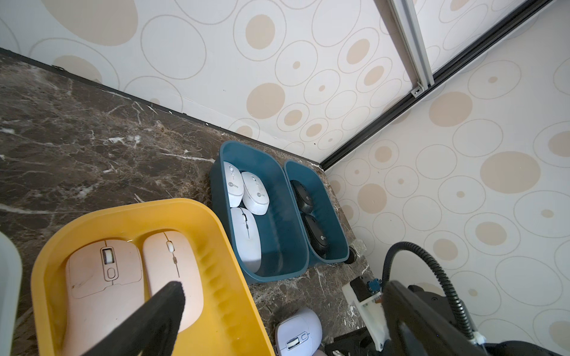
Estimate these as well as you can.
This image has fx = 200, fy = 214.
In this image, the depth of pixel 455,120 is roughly 62.1 centimeters.
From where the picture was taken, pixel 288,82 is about 49.7 centimeters away.
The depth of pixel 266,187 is 46.9 centimeters.
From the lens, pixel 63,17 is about 27.4 centimeters away.
